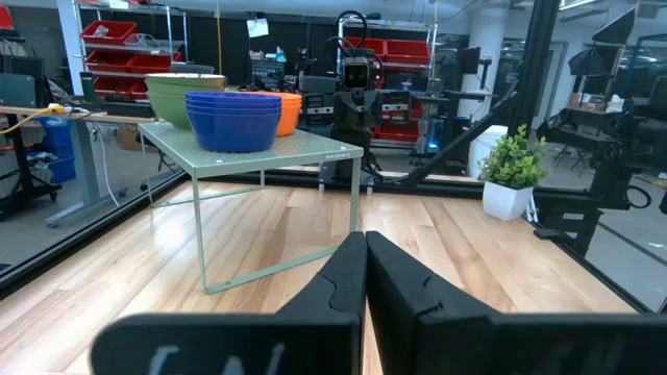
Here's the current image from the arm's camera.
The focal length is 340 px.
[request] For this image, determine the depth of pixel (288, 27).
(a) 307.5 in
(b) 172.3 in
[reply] b
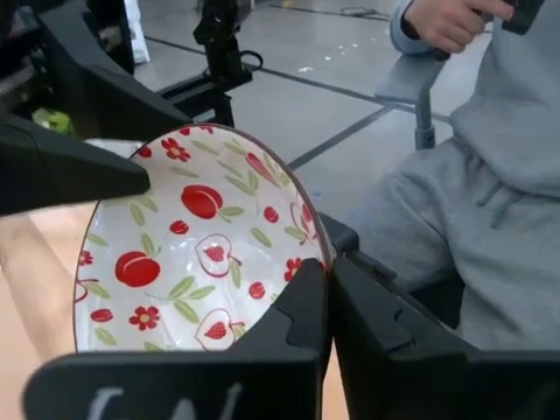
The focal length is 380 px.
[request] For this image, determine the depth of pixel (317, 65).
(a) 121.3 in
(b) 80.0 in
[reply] a
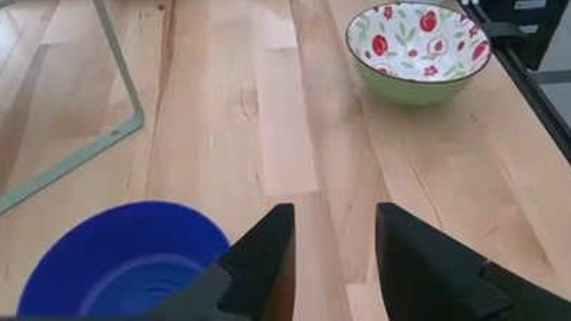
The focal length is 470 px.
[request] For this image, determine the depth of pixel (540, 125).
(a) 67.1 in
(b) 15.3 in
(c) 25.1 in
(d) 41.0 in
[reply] b
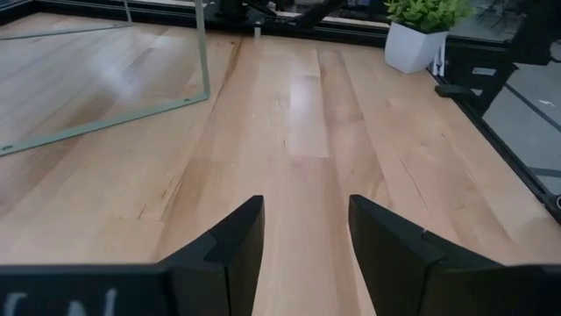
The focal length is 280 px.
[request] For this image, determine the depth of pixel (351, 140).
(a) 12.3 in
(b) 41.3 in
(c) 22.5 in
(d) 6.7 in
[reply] a
